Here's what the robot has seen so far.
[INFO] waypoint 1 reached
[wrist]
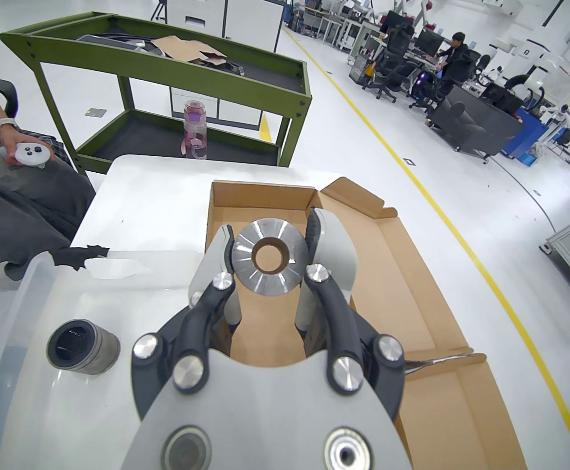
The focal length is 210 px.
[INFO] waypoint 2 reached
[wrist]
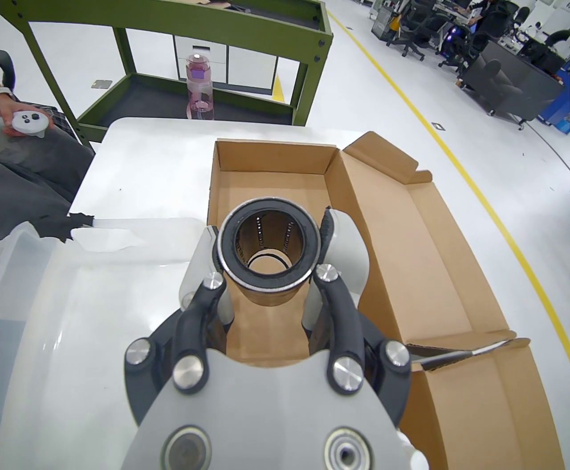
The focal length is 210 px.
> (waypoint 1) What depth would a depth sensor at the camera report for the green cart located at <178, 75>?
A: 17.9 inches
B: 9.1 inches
A
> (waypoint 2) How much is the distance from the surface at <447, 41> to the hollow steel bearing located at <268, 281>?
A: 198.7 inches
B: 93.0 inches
A
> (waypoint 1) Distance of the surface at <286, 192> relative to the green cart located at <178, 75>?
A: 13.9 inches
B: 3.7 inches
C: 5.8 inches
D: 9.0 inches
A
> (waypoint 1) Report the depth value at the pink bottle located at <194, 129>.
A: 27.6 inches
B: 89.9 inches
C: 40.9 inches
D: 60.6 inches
A
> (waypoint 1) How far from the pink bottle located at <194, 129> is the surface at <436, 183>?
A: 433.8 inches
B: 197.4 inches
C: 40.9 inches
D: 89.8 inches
D
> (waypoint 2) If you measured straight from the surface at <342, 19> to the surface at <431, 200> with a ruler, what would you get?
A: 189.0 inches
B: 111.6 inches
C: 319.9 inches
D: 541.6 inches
A
